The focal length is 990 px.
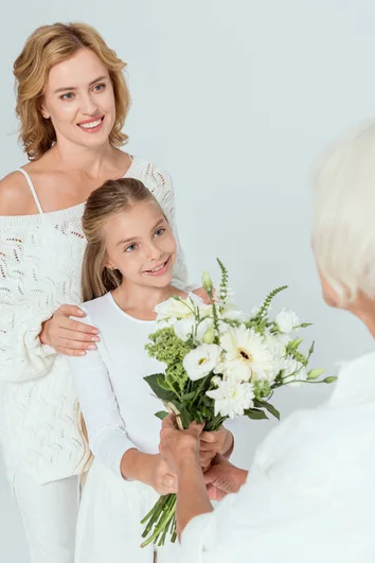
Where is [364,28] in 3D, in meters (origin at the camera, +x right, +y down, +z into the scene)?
(0.86, -1.23, 4.83)

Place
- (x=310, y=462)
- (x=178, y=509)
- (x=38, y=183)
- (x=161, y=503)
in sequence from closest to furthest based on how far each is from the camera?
1. (x=310, y=462)
2. (x=178, y=509)
3. (x=161, y=503)
4. (x=38, y=183)

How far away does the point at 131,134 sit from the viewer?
4700 millimetres

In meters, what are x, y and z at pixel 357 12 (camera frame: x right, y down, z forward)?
(0.83, -1.31, 4.82)

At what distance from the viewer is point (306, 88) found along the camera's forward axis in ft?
15.8

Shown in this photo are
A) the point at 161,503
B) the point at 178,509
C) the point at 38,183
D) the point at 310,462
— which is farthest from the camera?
the point at 38,183

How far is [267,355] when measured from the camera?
6.53ft

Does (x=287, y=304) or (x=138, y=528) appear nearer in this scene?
(x=138, y=528)

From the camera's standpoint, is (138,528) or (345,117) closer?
(138,528)

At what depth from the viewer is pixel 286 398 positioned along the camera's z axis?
435 cm

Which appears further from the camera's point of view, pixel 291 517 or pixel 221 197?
pixel 221 197

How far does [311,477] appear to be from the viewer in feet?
4.83

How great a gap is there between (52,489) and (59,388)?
28 centimetres

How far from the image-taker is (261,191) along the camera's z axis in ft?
15.3

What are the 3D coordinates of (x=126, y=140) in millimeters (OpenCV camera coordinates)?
(-184, -425, 2999)

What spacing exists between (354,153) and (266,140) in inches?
125

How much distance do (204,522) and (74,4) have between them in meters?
3.53

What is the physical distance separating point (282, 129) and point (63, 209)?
2.27 m

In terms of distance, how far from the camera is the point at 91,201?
2540 mm

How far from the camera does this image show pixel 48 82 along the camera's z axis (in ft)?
8.68

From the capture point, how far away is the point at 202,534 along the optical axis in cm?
163

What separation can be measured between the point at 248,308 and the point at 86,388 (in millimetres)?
2008

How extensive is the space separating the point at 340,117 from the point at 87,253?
2530 millimetres
